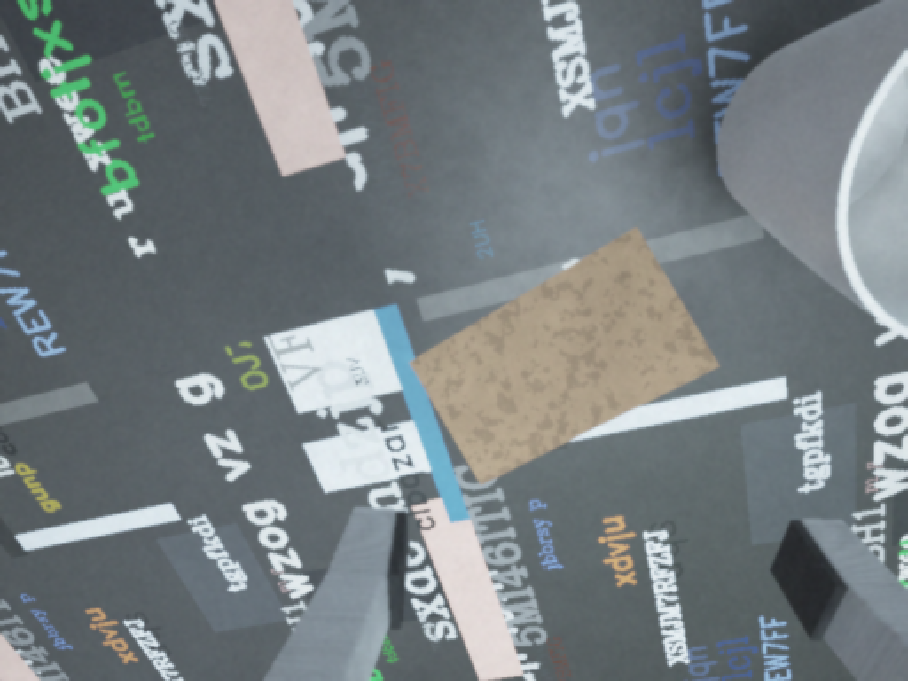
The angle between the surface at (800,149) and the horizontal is 85°.
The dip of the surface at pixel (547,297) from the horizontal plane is 20°.
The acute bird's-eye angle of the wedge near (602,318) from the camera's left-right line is 34°.
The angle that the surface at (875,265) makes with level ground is 83°.
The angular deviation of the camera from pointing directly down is 24°.
